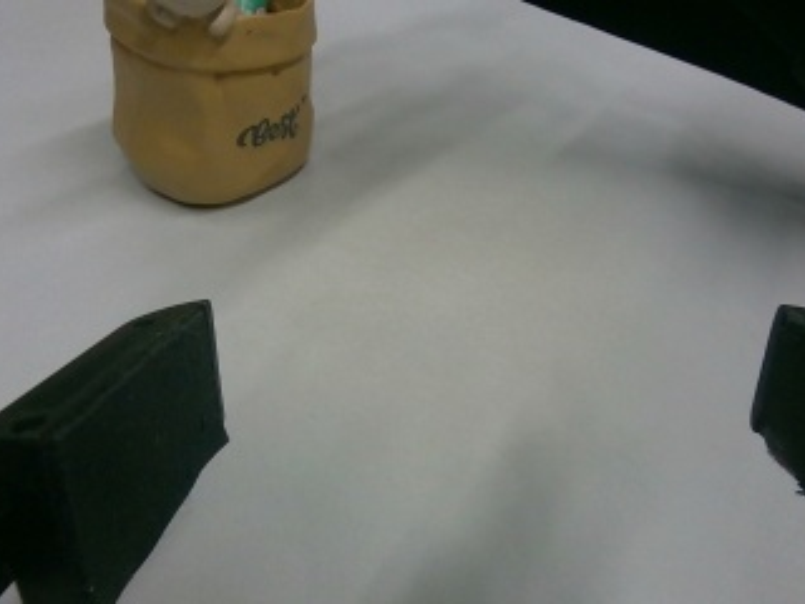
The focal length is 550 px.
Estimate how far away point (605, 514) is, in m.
0.170
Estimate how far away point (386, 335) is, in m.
0.204
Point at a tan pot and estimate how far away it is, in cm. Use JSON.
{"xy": [210, 99], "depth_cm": 20.2}
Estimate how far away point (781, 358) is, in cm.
7.6
